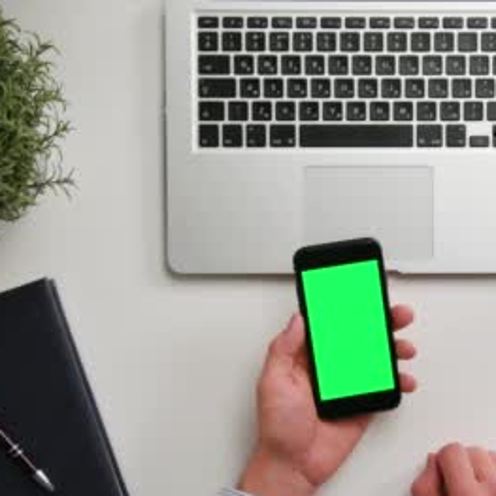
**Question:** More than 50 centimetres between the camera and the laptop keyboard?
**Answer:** yep

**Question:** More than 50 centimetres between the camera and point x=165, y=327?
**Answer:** yep

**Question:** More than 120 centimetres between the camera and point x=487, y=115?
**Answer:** nope

